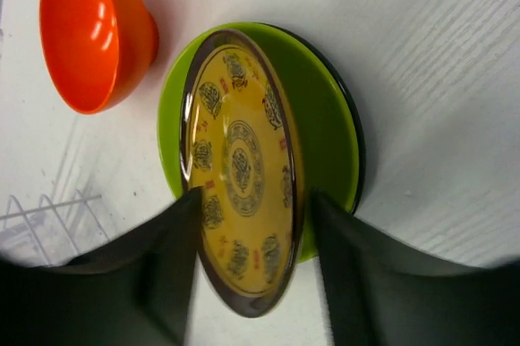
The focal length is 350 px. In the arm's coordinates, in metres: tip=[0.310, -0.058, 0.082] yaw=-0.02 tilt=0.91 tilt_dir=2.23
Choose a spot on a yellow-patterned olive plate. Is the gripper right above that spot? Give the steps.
Yellow-patterned olive plate: pixel (240, 152)
Where the gripper would land: (260, 184)
Offset right in the picture ≈ -0.016 m
Offset up in the picture ≈ 0.011 m
Picture right, in the arm's axes = (cos(yaw), sin(yaw)) = (cos(-0.02), sin(-0.02)) = (1.000, -0.020)
Picture up, in the arm's axes = (-sin(yaw), cos(yaw)) = (0.020, 1.000)
Move = offset right × picture right + offset up × picture up = -0.016 × (1.000, -0.020) + 0.011 × (0.020, 1.000) = (-0.016, 0.011) m
New position = tip + move = (0.310, -0.058) + (-0.016, 0.011) = (0.294, -0.047) m
Length of the move = √((-0.016)² + 0.011²) = 0.019 m
Lined up (within 0.02 m)? 0.019 < 0.02, so yes
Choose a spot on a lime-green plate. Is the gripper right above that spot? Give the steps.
Lime-green plate: pixel (329, 130)
Where the gripper would land: (260, 184)
Offset right in the picture ≈ 0.010 m
Offset up in the picture ≈ 0.019 m
Picture right, in the arm's axes = (cos(yaw), sin(yaw)) = (cos(-0.02), sin(-0.02)) = (1.000, -0.020)
Picture up, in the arm's axes = (-sin(yaw), cos(yaw)) = (0.020, 1.000)
Move = offset right × picture right + offset up × picture up = 0.010 × (1.000, -0.020) + 0.019 × (0.020, 1.000) = (0.010, 0.019) m
New position = tip + move = (0.310, -0.058) + (0.010, 0.019) = (0.320, -0.039) m
Length of the move = √(0.010² + 0.019²) = 0.021 m
Lined up (within 0.02 m)? 0.021 ≥ 0.02, so no
